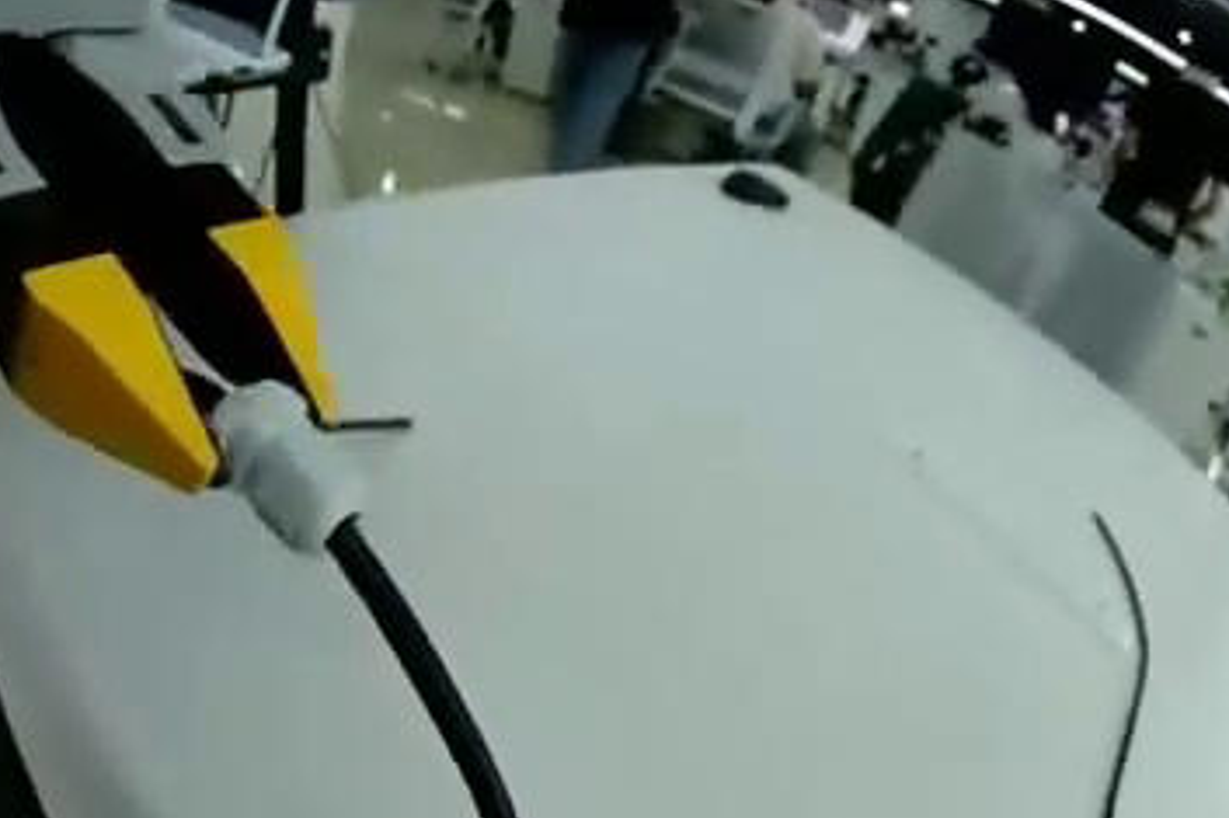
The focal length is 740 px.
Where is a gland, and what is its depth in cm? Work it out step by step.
Location: (269, 461)
Endpoints: (249, 500), (320, 429)
Size in the image = √((320 − 249)² + (500 − 429)²) = 100 px
True size ≈ 1.7 cm
Distance = focal length × true size ÷ size in the image = 740 × 1.7 ÷ 100 = 12.6 cm
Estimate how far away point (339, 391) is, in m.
0.45
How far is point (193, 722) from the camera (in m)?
0.28
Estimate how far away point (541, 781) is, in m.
0.29
